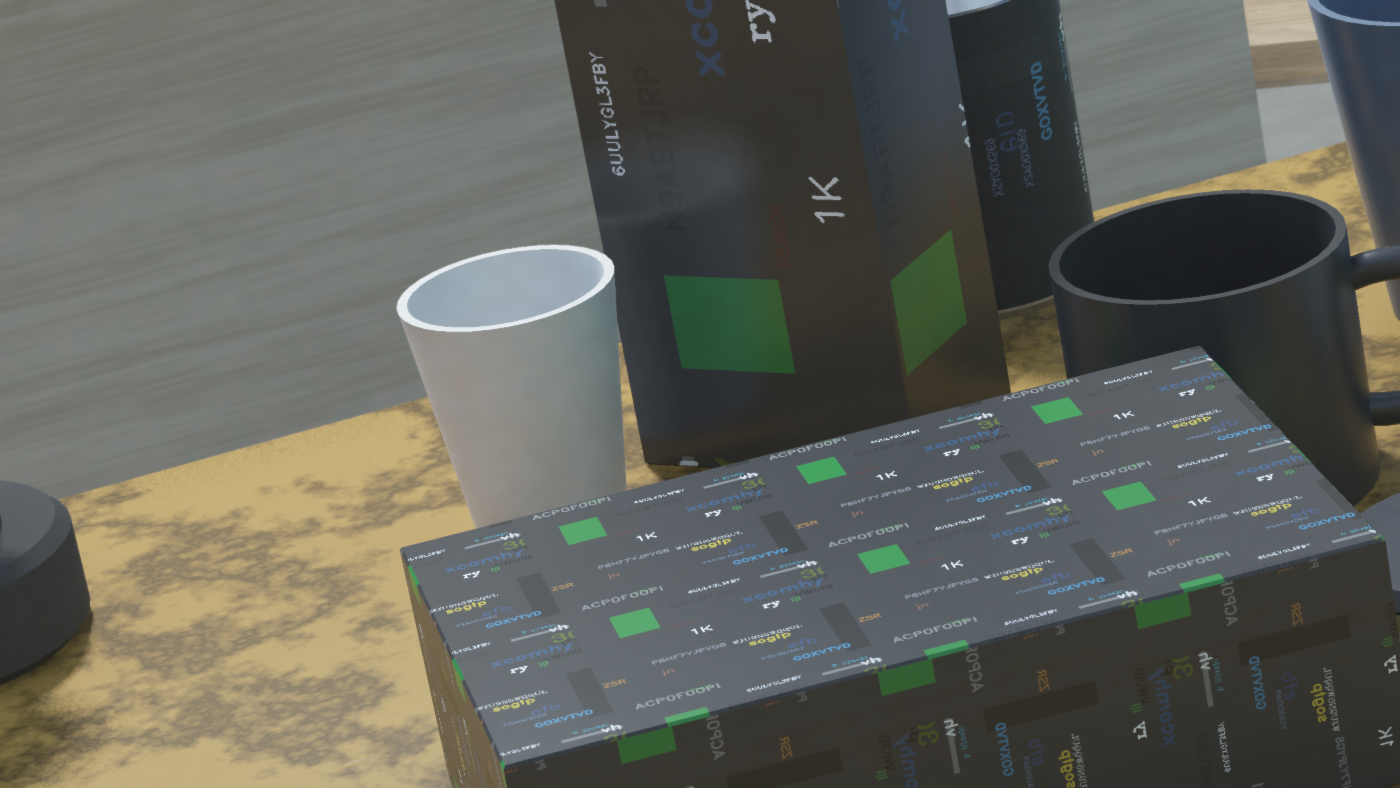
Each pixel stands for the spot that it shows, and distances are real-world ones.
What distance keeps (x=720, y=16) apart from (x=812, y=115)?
0.131 feet

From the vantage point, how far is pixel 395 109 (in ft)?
6.572

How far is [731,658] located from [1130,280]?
277 millimetres

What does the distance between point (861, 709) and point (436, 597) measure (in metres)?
0.143

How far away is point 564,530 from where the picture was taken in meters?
1.442

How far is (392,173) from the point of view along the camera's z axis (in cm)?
201.1

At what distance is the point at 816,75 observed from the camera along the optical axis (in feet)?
5.130

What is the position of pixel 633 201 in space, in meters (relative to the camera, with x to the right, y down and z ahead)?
(-0.020, -0.058, 1.616)

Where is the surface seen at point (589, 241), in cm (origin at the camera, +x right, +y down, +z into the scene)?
(-4.2, -5.8, 204.3)

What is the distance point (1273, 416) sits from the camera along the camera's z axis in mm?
1510

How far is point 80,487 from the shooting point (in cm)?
201.4

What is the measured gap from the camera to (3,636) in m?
1.579

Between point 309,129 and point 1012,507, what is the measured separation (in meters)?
0.648

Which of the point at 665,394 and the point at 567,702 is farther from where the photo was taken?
the point at 665,394

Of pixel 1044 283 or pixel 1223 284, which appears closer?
pixel 1223 284

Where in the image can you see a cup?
[523, 376]

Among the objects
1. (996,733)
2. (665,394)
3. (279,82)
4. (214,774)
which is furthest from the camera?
(279,82)

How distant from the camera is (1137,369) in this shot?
147.5cm
